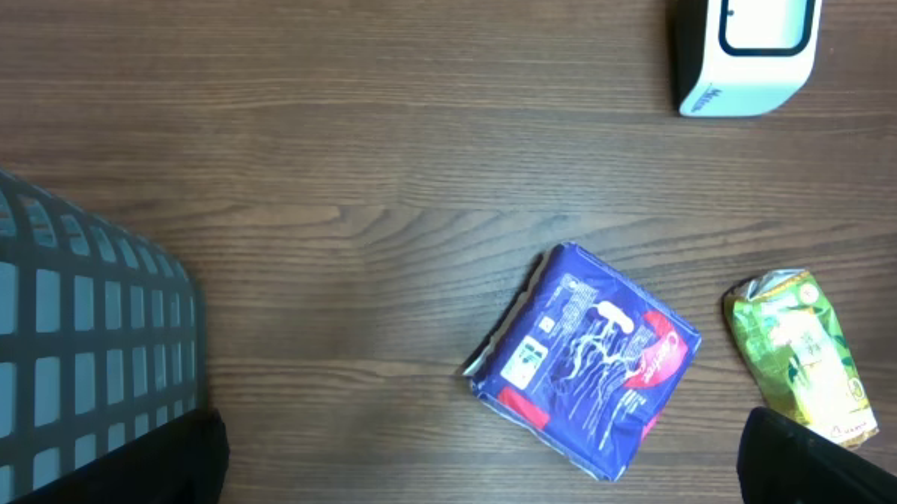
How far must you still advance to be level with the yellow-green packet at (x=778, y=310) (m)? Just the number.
0.252

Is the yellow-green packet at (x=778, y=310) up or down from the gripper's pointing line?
down

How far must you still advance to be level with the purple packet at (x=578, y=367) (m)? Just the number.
0.200

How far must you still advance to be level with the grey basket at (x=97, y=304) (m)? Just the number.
0.127

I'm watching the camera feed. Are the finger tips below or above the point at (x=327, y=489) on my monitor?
Above.

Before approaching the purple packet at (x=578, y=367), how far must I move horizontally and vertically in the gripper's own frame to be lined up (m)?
0.071 to the right, then 0.142 down

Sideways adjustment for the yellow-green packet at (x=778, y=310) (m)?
0.235 to the right

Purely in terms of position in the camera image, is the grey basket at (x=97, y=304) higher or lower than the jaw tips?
Higher.

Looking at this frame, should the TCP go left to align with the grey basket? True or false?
True.

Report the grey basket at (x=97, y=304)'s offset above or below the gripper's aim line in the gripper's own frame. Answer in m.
0.047 down

